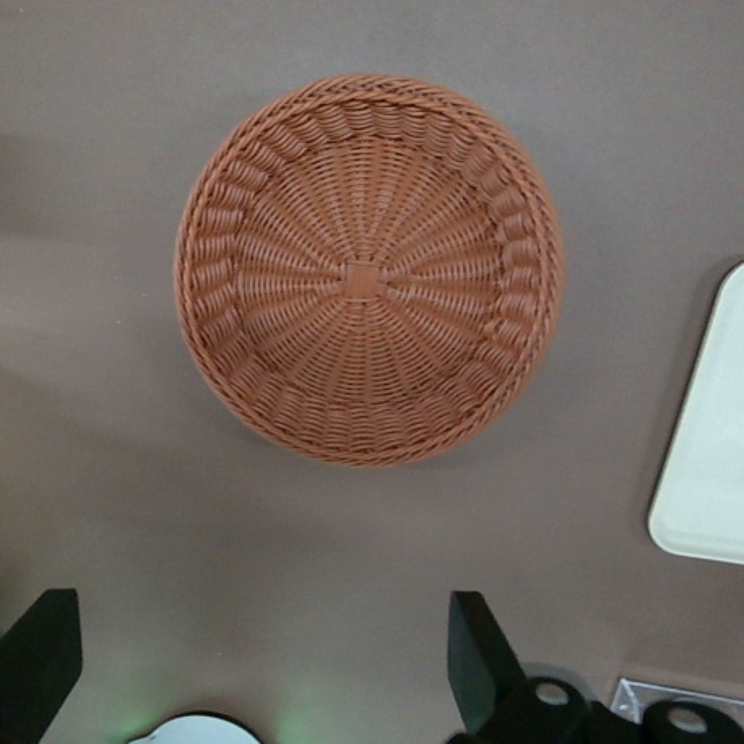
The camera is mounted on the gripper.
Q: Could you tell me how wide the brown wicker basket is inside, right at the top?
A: 27.4 centimeters.
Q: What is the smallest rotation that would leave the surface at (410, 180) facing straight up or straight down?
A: 1 degree.
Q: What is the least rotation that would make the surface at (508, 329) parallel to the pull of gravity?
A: 27 degrees.
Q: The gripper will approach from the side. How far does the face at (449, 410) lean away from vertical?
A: 34 degrees.
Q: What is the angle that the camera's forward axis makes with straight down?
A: 15 degrees.
